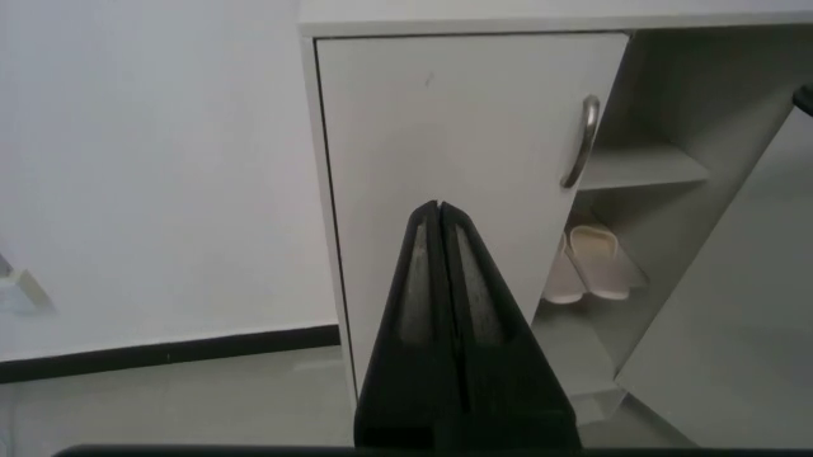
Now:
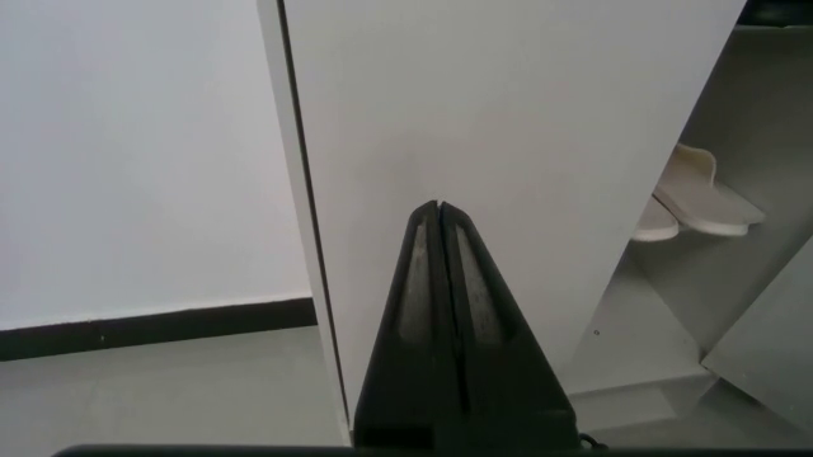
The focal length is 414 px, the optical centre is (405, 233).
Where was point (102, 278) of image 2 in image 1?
[174, 313]
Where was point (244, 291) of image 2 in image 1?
[278, 320]
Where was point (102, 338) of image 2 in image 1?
[168, 356]
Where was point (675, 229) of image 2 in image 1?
[580, 294]
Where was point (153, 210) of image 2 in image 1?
[218, 266]
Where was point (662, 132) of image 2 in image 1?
[545, 268]
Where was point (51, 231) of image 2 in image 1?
[143, 282]
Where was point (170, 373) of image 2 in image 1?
[222, 383]
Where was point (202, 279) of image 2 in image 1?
[248, 313]
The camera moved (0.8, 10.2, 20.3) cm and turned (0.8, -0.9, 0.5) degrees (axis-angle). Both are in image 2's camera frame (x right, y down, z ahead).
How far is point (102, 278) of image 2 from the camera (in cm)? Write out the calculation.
Match in image 1: (174, 313)
Lens distortion: small
With the camera's turn undone = (174, 313) rotated by (-0.8, 0.9, -0.5) degrees = (183, 320)
Shift in x = 183 - 102 = 81 px
Pixels from centre = 183 - 405 = -222 px
Depth = (focal length * move right - pixels from centre * move ahead) / shift = (414 * 0.8 - (-222) * 20.3) / 81 = (331.2 - (-4506.6)) / 81 = 4837.8 / 81 = 59.7 cm
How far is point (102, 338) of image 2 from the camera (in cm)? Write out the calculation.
Match in image 1: (168, 356)
Lens distortion: small
With the camera's turn undone = (168, 356) rotated by (-0.8, 0.9, -0.5) degrees = (177, 363)
Shift in x = 177 - 102 = 75 px
Pixels from centre = 177 - 405 = -228 px
Depth = (focal length * move right - pixels from centre * move ahead) / shift = (414 * 0.8 - (-228) * 20.3) / 75 = (331.2 - (-4628.4)) / 75 = 4959.6 / 75 = 66.1 cm
